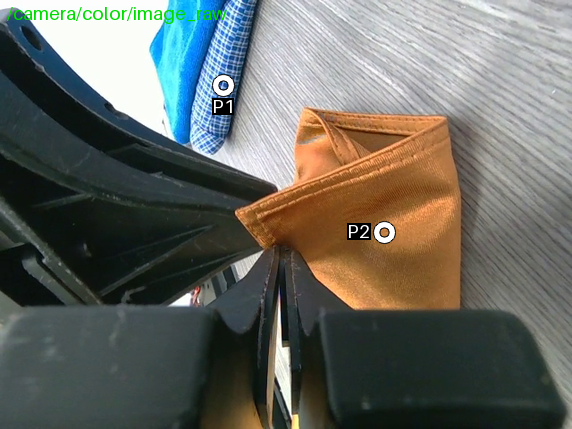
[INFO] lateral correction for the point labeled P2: right
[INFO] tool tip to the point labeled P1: 187 millimeters
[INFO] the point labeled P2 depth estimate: 125 millimeters
